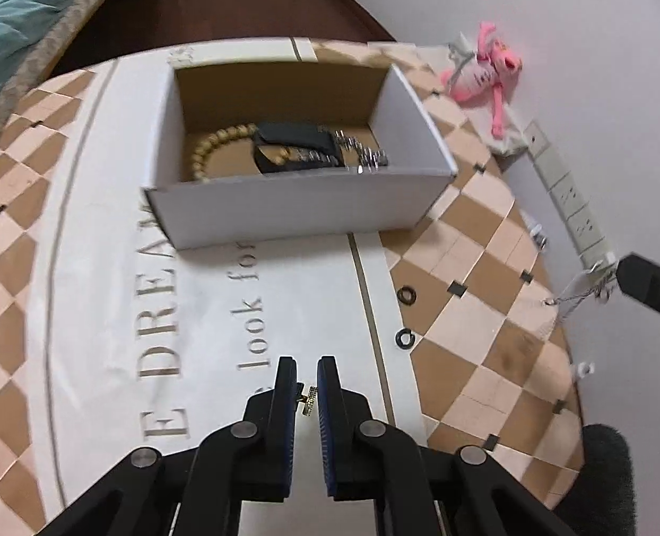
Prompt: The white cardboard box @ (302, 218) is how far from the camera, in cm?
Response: 20.3 cm.

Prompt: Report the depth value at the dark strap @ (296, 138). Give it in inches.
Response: 7.7 in.

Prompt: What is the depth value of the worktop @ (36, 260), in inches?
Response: 6.9 in.

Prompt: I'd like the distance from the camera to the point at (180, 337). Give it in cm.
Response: 18.3 cm.

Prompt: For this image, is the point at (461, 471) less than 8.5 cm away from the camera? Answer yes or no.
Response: Yes.

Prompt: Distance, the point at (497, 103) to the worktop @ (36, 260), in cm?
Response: 98.4 cm.

